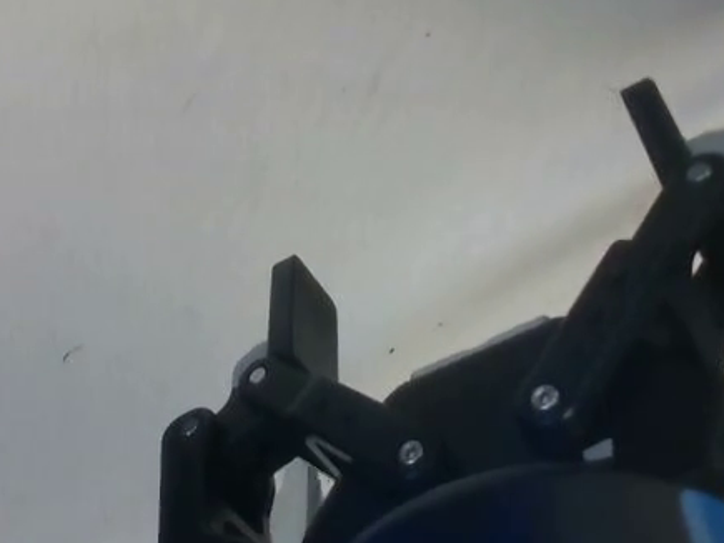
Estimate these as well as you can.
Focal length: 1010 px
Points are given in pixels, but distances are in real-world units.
Between the point at <468, 27> and the point at <14, 89>, the distance is 24 centimeters.
From the camera's viewpoint, the farther of the point at <14, 89> and the point at <376, 397> is the point at <376, 397>.
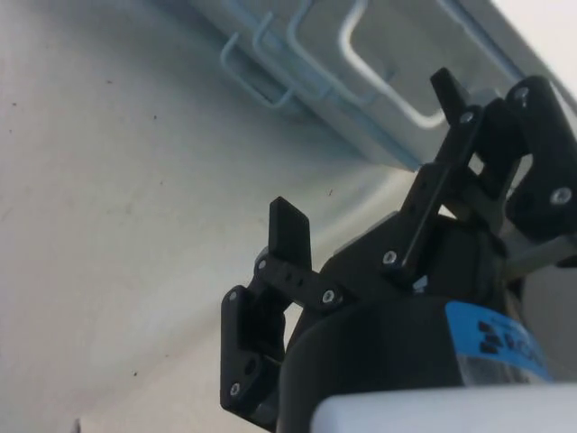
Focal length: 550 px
Between the point at <109, 150> and the point at <337, 184>, the distance is 23 centimeters.
From the camera's viewpoint, the farther of the point at <337, 184> and the point at <508, 65> is the point at <337, 184>.
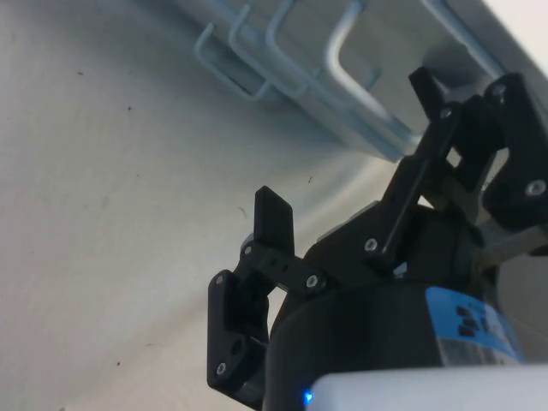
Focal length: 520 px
Between the point at <276, 92> and the point at <432, 32>, the distance is 31 centimeters.
From the camera's viewpoint, the farther of the point at <258, 28> and the point at <110, 229> is the point at <110, 229>.
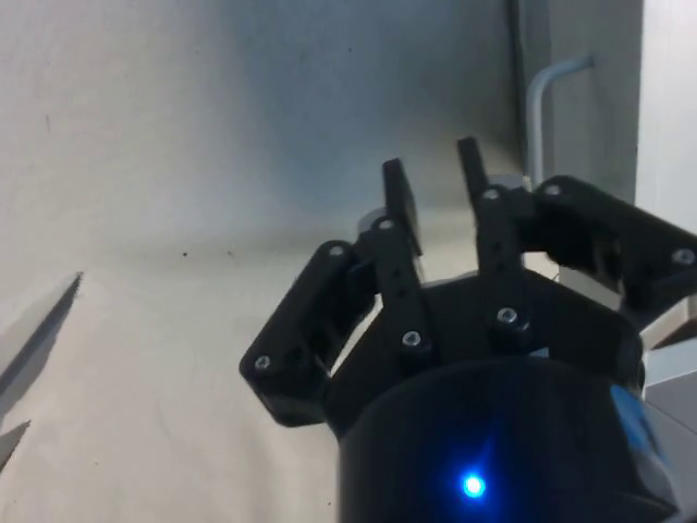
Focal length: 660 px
Between the point at <260, 415> and the point at <204, 90>, the distance is 28 centimeters.
From the camera's viewpoint, the farther of the point at <90, 58> and the point at <260, 415> is the point at <260, 415>.
